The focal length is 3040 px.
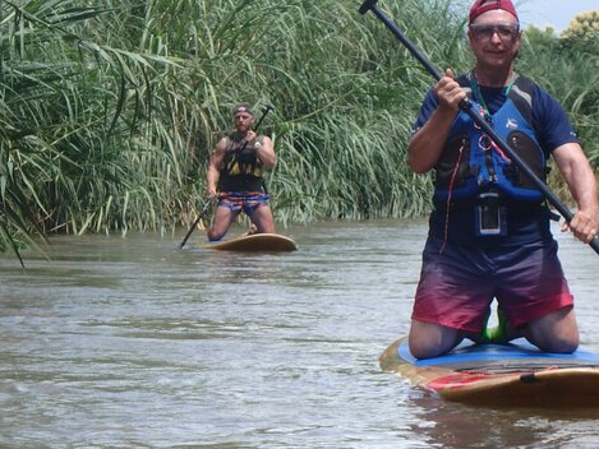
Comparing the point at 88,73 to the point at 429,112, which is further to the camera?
the point at 88,73

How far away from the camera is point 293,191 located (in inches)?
1366

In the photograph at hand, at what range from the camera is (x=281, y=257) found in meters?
26.1

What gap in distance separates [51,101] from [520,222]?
12.0 metres

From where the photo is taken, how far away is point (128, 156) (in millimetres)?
30072

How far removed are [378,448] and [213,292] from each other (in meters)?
10.2

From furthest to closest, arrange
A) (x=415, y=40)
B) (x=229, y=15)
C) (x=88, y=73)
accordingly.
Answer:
(x=415, y=40)
(x=229, y=15)
(x=88, y=73)

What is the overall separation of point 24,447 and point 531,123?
3.54 metres

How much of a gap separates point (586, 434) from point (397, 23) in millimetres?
28980

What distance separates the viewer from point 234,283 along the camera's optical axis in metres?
20.9

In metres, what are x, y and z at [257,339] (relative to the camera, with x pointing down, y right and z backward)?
(0.56, -0.20, -14.62)

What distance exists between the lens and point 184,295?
1907 cm

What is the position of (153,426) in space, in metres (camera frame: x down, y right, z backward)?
(0.67, -0.48, -10.06)

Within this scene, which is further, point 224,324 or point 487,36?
point 224,324

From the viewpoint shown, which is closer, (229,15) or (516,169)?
(516,169)

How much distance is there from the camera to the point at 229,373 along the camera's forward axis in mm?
12466

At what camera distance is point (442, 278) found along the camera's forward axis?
12.2 metres

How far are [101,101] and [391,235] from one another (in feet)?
22.8

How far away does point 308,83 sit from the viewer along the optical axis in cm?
3665

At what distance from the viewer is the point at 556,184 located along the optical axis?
4865 centimetres

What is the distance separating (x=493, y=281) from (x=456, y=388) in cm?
125

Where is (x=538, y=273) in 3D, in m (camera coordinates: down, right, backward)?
(0.20, 0.95, -12.06)

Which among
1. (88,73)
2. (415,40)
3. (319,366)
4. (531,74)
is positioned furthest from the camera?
(531,74)
